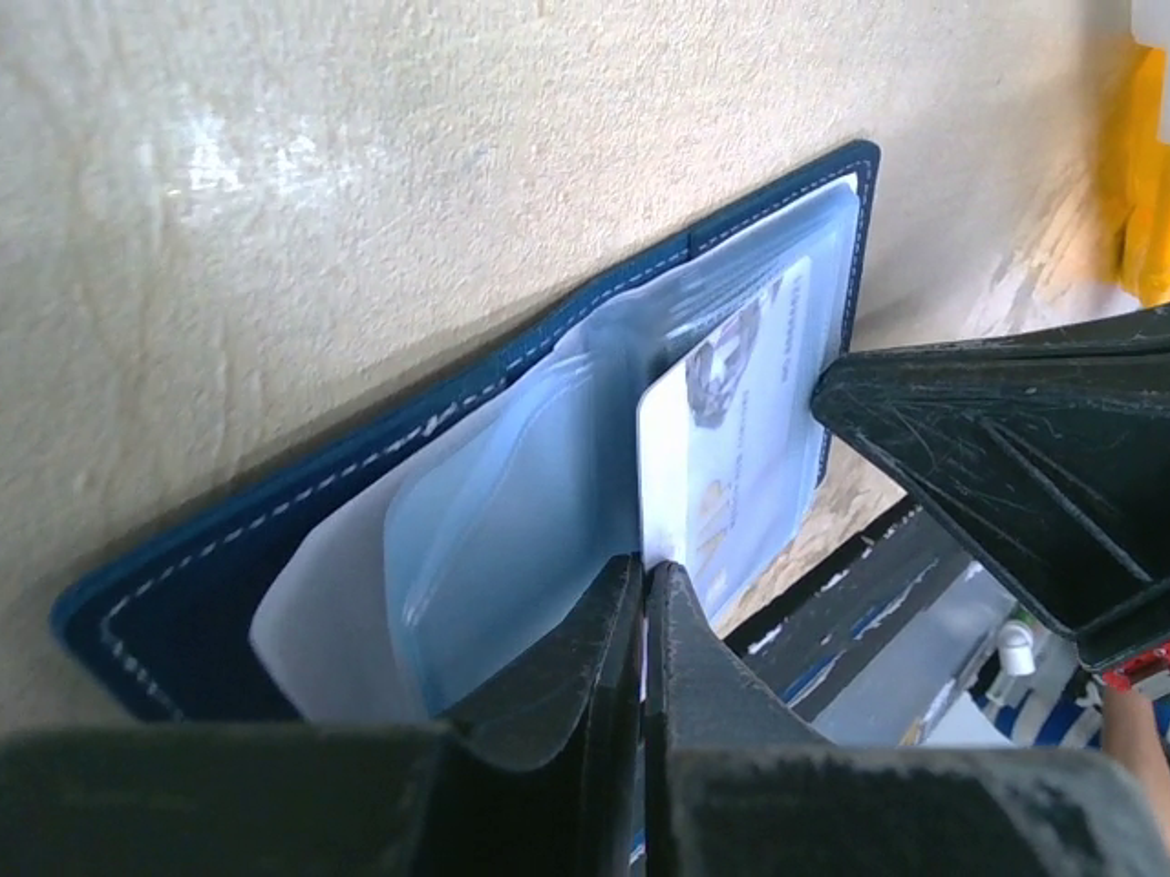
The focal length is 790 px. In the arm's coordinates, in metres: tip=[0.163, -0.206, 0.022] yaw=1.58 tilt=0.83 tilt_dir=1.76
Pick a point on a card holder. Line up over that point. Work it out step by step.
Card holder: pixel (152, 616)
Going straight down, the gripper lands at: (602, 540)
Gap right in the image ≈ -0.068 m
Gap up in the image ≈ 0.039 m, ignoring height (the point only appears below the landing spot because of the viewpoint)
Image right, in the arm's axes = (cos(yaw), sin(yaw)) = (cos(1.58), sin(1.58)) = (-0.009, 1.000)
Image up, in the arm's axes = (-sin(yaw), cos(yaw)) = (-1.000, -0.009)
Move = gap right * image right + gap up * image up = -0.068 * (-0.009, 1.000) + 0.039 * (-1.000, -0.009) = (-0.038, -0.068) m
Goal = tip + move = (0.163, -0.206) + (-0.038, -0.068) = (0.125, -0.274) m
Distance to move = sqrt((-0.038)^2 + (-0.068)^2) = 0.078 m
Lined up already (within 0.02 m)? 0.078 >= 0.02, so no
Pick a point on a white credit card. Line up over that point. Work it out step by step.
White credit card: pixel (728, 428)
Going straight down, the gripper lands at: (602, 540)
Gap right in the image ≈ 0.032 m
Gap up in the image ≈ 0.012 m
Image right, in the arm's axes = (cos(yaw), sin(yaw)) = (cos(1.58), sin(1.58)) = (-0.009, 1.000)
Image up, in the arm's axes = (-sin(yaw), cos(yaw)) = (-1.000, -0.009)
Move = gap right * image right + gap up * image up = 0.032 * (-0.009, 1.000) + 0.012 * (-1.000, -0.009) = (-0.012, 0.032) m
Goal = tip + move = (0.163, -0.206) + (-0.012, 0.032) = (0.151, -0.174) m
Distance to move = sqrt((-0.012)^2 + 0.032^2) = 0.034 m
Lined up already (within 0.02 m)? 0.034 >= 0.02, so no
